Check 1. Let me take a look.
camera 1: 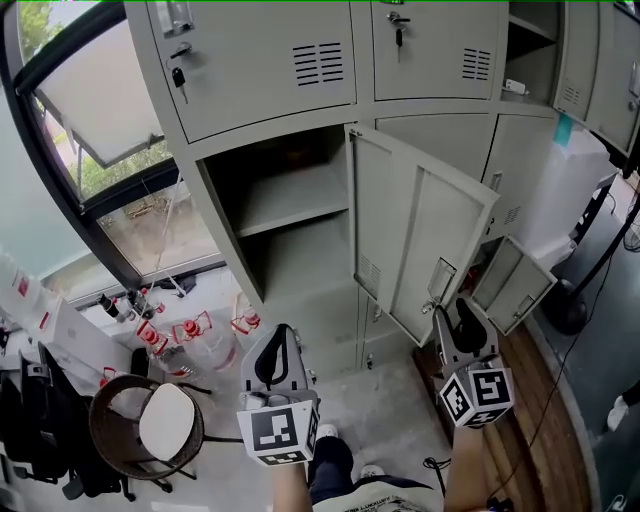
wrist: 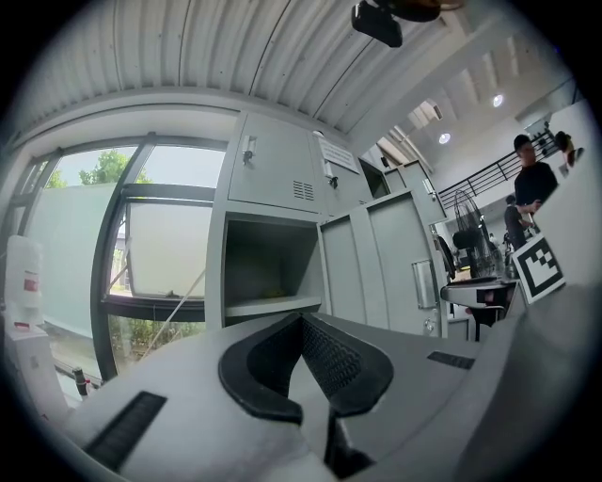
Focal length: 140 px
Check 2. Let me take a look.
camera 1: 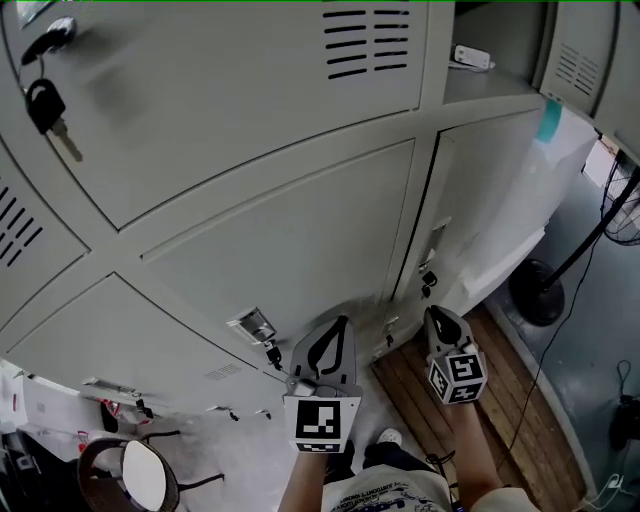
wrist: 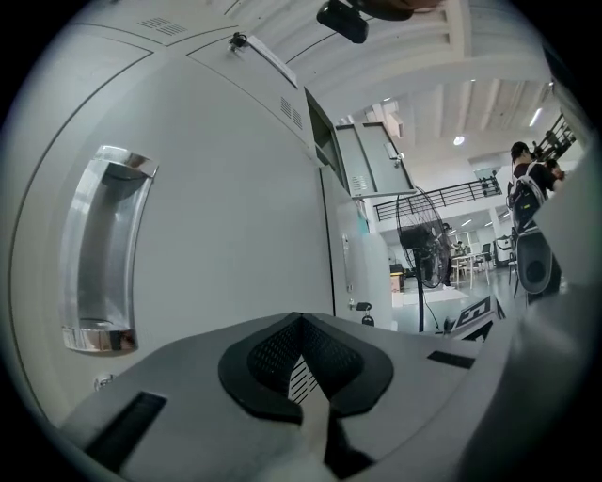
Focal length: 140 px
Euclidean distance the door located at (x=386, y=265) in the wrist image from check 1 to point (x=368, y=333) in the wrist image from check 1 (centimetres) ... 25.3
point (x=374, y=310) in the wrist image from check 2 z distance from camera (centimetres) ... 43.2
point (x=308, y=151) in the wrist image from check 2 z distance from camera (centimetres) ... 25.3
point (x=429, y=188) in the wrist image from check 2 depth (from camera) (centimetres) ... 323.4
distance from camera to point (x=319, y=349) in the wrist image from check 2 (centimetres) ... 7.9
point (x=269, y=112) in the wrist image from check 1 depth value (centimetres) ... 107.8
